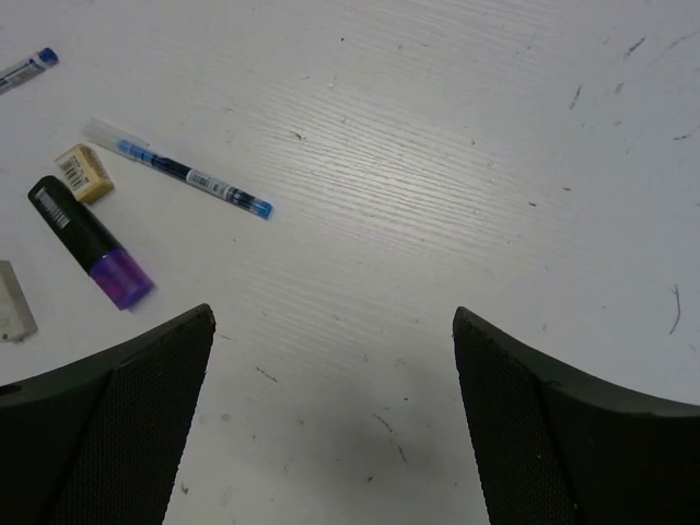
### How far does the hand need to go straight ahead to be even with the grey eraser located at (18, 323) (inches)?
The grey eraser located at (18, 323): 3 inches.

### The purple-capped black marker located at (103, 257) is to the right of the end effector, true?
no

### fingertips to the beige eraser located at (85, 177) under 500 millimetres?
yes

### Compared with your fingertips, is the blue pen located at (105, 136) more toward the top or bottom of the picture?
The blue pen located at (105, 136) is closer to the top edge than the fingertips.

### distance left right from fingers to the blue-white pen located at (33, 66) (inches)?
Should be 9 inches left.

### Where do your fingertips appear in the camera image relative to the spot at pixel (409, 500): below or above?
In the camera image, the fingertips are above the spot at pixel (409, 500).

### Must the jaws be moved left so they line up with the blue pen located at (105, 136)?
yes

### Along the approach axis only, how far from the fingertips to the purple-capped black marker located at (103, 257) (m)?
Close to 0.10 metres.

